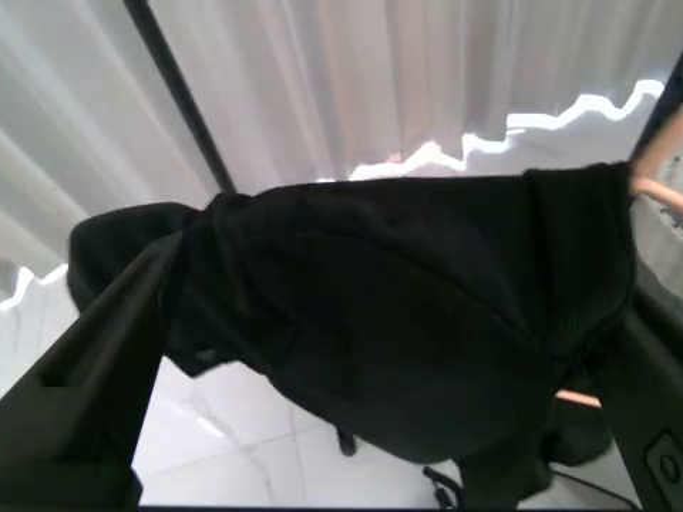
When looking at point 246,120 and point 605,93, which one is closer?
point 246,120

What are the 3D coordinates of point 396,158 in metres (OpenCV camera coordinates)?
(0.185, -0.328, 1.562)

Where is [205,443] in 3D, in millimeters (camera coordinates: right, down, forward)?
(-360, 498, 1208)

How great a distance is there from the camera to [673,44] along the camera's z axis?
144.6cm

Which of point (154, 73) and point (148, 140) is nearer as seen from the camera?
point (154, 73)

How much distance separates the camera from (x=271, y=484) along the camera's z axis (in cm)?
113.3

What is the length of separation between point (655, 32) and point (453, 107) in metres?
0.63

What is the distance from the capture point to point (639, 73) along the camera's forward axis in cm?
150.3

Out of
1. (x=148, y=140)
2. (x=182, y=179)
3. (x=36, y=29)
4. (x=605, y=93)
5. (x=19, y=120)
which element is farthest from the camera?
(x=605, y=93)

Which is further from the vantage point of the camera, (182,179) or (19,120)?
(182,179)

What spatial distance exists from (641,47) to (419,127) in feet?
2.32

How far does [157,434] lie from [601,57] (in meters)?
1.72

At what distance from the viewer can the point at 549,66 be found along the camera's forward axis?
4.622ft

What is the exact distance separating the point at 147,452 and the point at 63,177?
30.78 inches

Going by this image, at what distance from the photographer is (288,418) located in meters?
1.21

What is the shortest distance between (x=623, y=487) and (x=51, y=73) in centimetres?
155.7

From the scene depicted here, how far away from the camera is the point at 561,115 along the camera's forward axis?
157.5cm

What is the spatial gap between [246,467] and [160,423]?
28.4cm

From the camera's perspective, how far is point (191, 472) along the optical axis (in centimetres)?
117.2

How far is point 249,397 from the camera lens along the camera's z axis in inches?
49.48

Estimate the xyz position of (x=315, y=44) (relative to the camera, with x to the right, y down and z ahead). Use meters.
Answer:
(-0.066, -0.532, 1.157)

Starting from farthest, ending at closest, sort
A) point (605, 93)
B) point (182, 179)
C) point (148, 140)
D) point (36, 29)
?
point (605, 93), point (182, 179), point (148, 140), point (36, 29)

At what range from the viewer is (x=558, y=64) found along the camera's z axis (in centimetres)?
141.2
